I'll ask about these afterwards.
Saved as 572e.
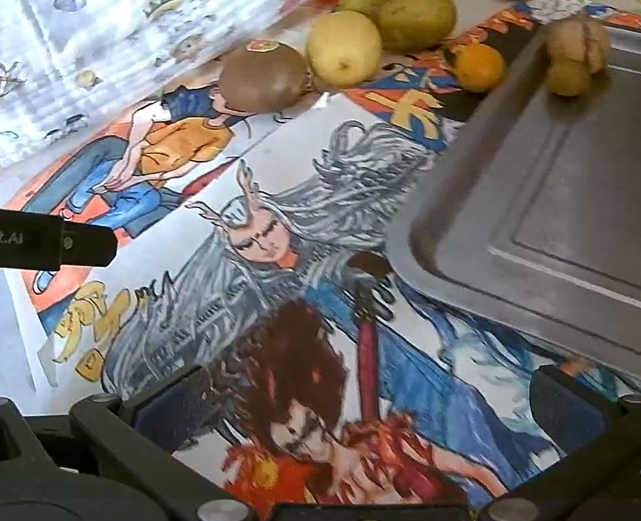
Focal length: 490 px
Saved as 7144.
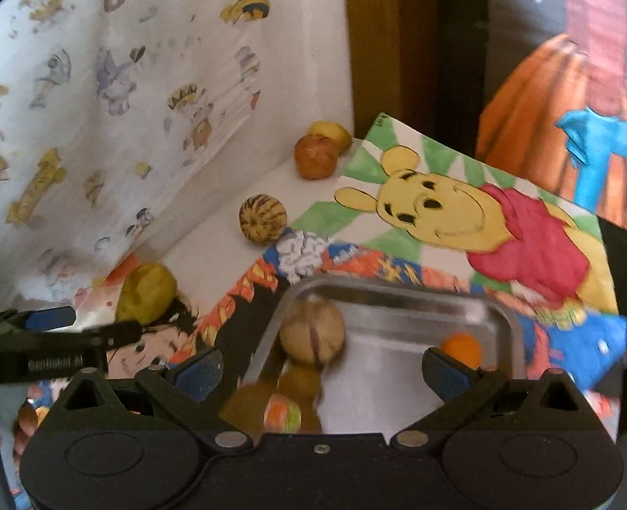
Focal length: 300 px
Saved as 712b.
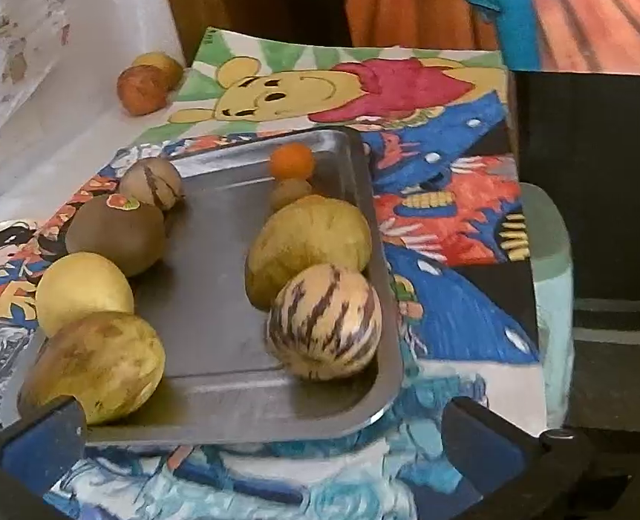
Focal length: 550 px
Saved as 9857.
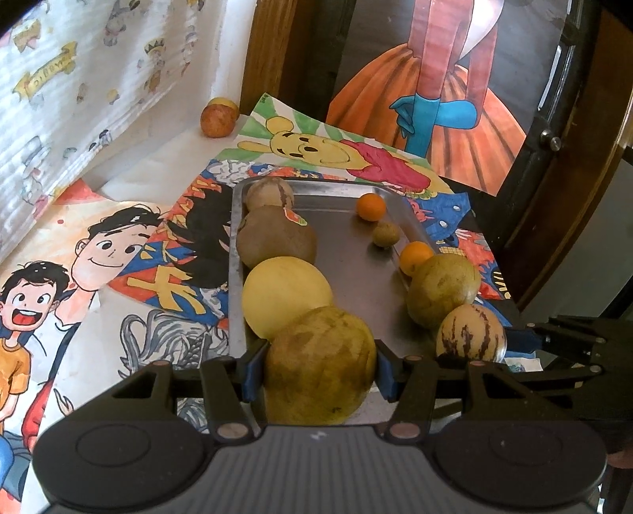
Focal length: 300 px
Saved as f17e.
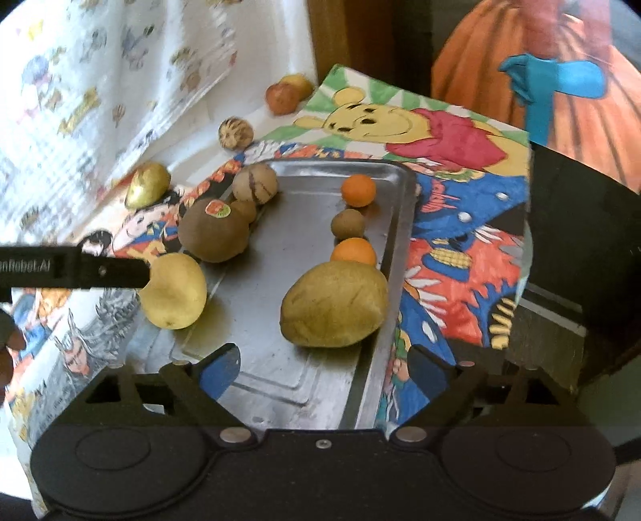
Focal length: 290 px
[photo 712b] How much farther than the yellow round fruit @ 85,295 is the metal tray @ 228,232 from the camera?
105 mm.
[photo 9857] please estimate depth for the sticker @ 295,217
213 mm.
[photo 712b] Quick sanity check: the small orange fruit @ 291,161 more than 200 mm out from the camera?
Yes.
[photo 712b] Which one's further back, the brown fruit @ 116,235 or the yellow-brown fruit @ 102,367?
The brown fruit.
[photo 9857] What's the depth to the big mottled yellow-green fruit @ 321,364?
112 mm.
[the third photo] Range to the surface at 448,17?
775 mm.
